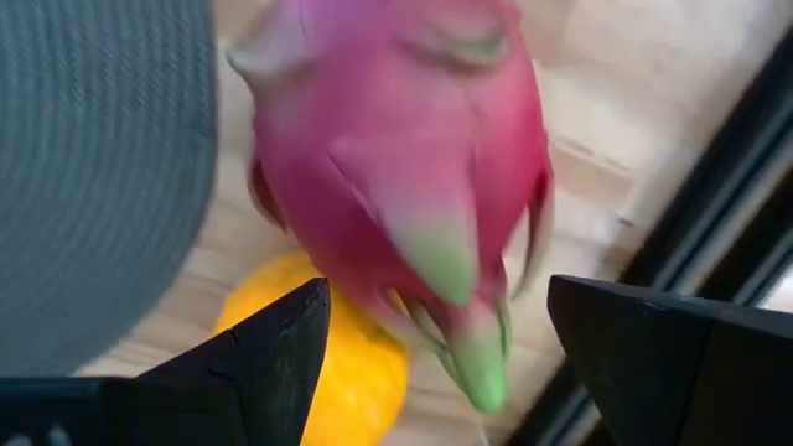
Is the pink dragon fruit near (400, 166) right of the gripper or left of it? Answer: left
